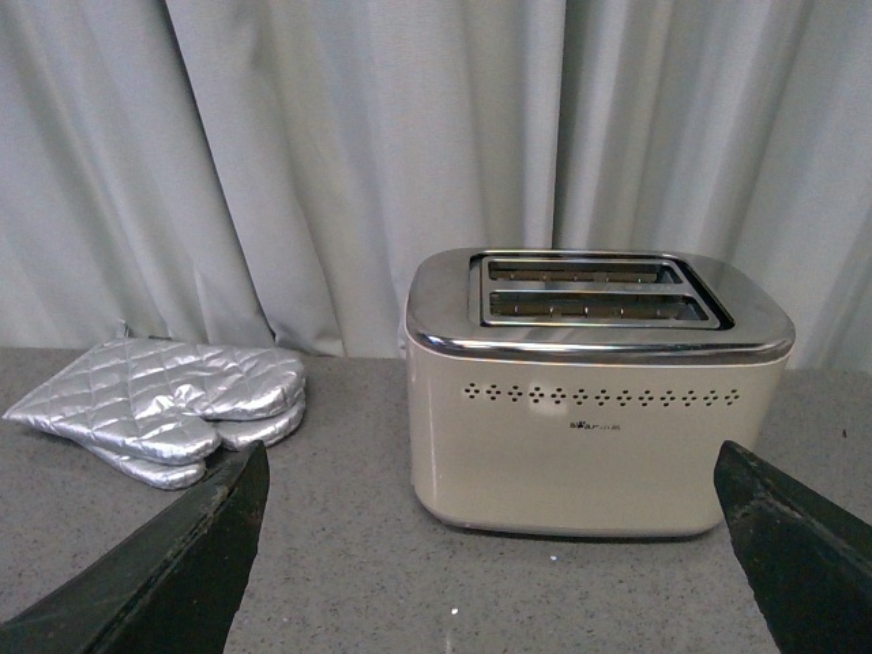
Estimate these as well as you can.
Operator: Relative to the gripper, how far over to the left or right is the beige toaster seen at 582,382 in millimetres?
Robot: 79 mm right
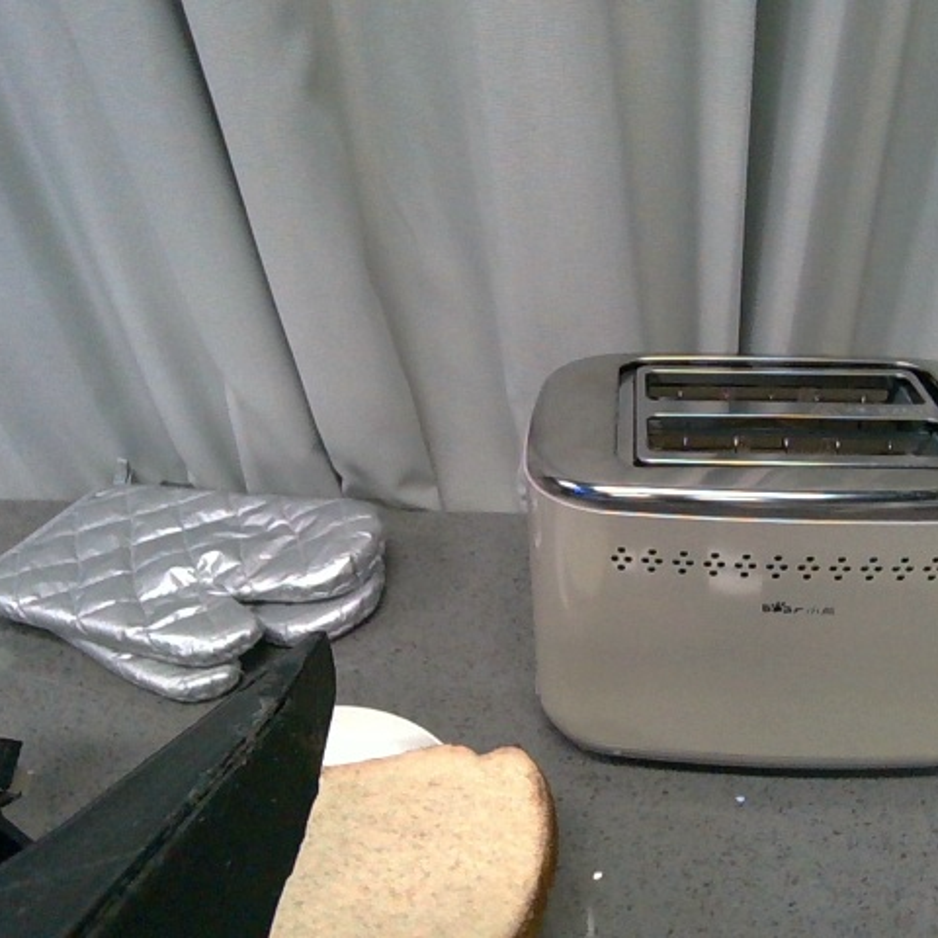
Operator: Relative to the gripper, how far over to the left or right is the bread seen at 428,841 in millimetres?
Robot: 75 mm left
